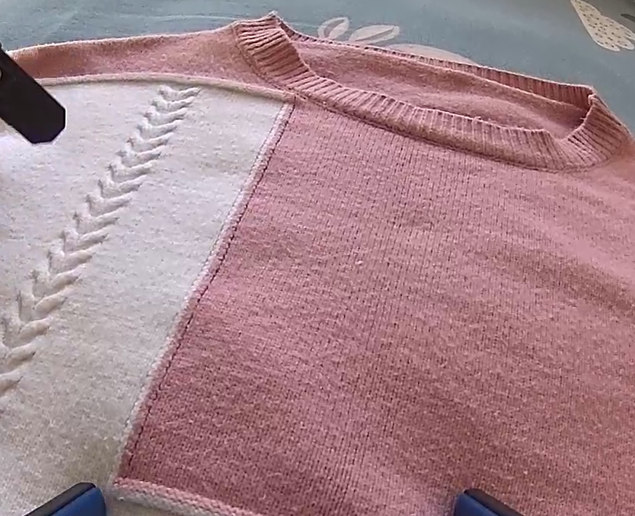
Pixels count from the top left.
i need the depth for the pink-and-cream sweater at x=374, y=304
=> around 181mm
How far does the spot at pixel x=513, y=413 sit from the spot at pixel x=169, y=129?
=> around 192mm
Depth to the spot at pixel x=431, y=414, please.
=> around 155mm
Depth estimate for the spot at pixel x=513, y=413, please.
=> around 157mm
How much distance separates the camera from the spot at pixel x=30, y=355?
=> around 158mm
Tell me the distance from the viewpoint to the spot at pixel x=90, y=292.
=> around 176mm
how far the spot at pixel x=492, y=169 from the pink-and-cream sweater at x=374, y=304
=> around 105mm
